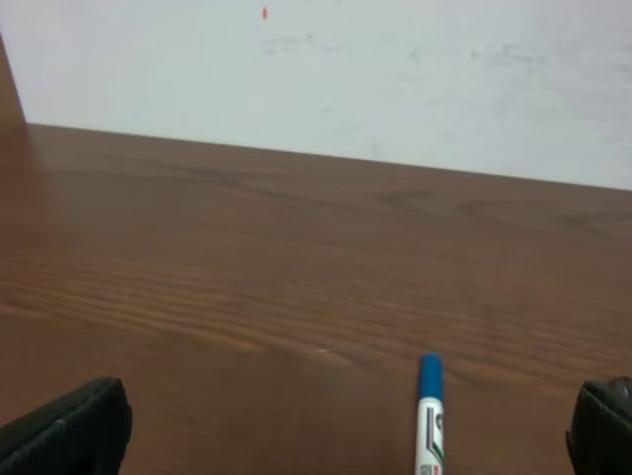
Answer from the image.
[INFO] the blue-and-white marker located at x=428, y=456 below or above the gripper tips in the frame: Below.
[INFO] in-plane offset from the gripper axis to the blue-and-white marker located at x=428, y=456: Right by 0.044 meters and down by 0.142 meters.
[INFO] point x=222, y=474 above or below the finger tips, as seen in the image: Below.
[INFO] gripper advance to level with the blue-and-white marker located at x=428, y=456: 0.104 meters.
